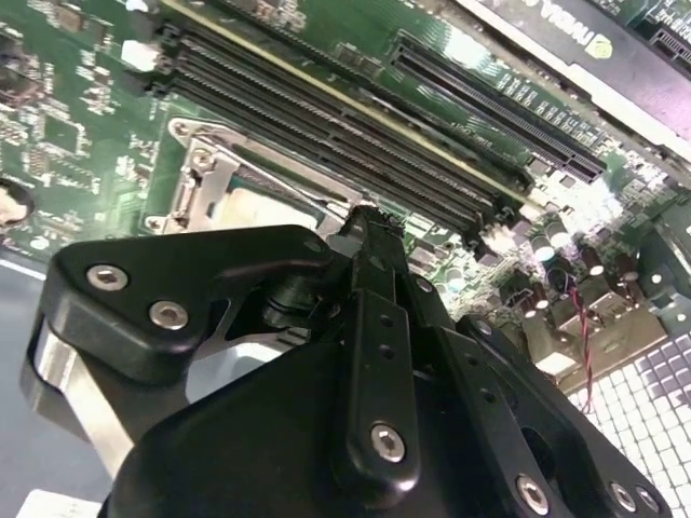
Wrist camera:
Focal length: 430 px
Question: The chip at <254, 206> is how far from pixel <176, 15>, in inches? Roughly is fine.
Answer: about 3 inches

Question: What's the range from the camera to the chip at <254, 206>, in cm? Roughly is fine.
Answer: about 19 centimetres

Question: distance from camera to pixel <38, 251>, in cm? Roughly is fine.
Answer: about 23 centimetres

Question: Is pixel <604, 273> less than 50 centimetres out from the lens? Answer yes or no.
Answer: yes

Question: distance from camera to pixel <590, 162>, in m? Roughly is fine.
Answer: about 0.16 metres

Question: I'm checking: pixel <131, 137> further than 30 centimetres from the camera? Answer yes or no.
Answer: no

